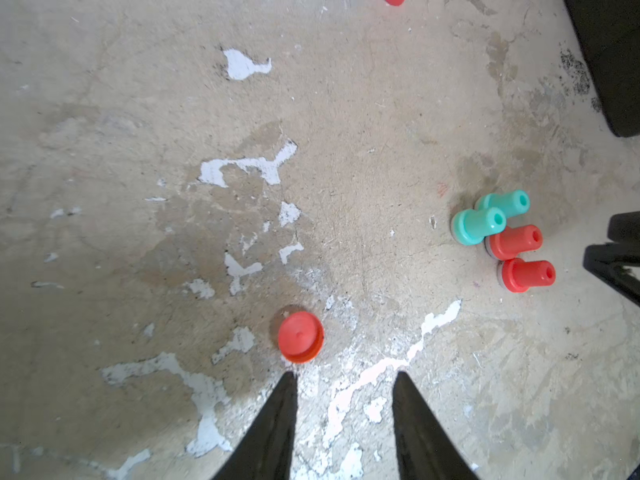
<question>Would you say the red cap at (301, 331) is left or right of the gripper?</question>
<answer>left</answer>
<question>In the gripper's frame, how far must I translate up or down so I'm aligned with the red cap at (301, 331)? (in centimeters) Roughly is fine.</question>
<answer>down by 3</answer>
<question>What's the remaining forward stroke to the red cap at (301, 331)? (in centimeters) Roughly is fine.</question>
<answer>6</answer>
